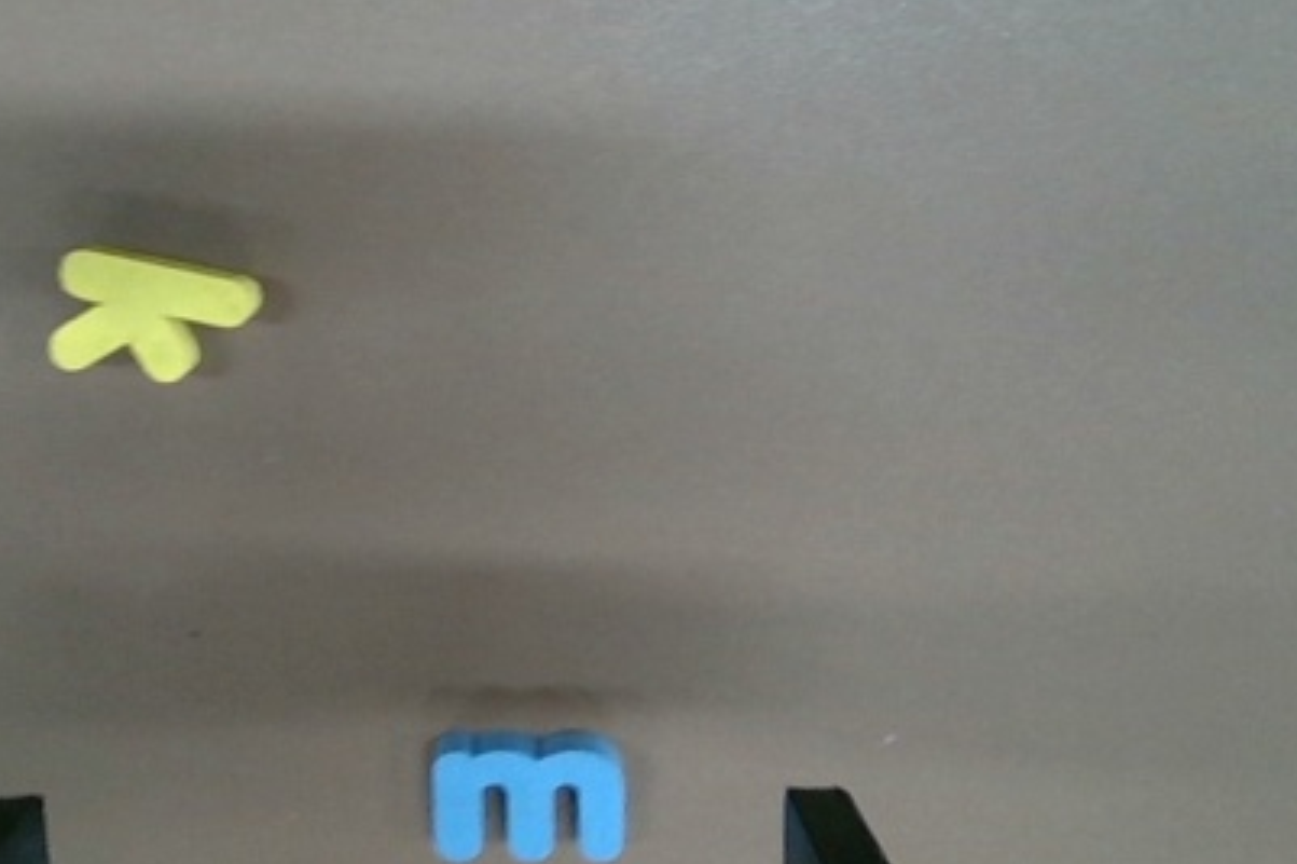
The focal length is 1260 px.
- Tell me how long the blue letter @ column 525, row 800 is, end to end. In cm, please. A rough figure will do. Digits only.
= 4
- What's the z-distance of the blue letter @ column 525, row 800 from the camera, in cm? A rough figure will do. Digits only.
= 24
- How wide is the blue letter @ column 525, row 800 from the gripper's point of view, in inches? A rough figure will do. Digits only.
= 1
